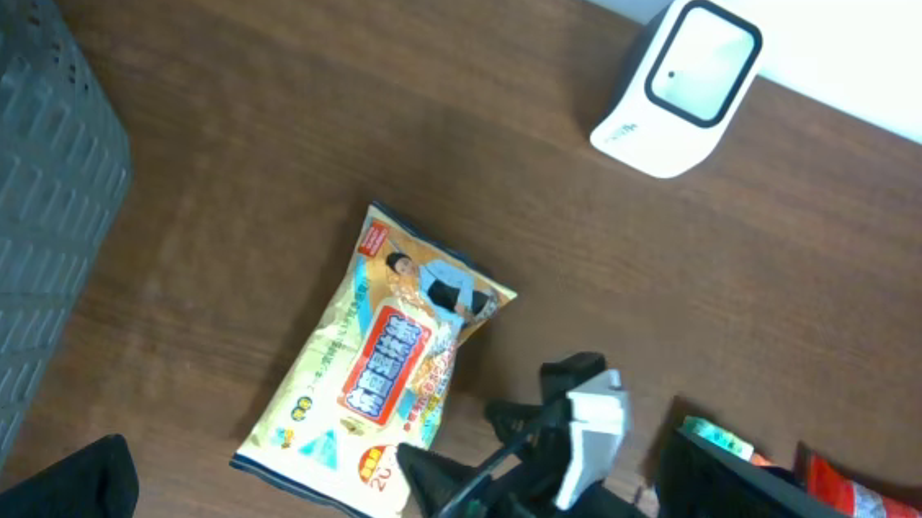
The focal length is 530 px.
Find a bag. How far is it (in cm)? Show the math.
Position in the image: (357, 402)
Opposite edges: (314, 500), (437, 245)
Size in pixels = sqrt((437 - 314)^2 + (500 - 245)^2) = 283 px
True size: about 21.3 cm
Depth = focal length * true size / size in pixels = 530 * 21.3 / 283 = 39.9 cm
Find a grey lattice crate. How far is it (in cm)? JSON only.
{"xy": [4, 165], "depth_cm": 23.0}
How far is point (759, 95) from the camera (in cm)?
52.4
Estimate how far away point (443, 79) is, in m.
0.469
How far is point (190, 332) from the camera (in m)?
0.413
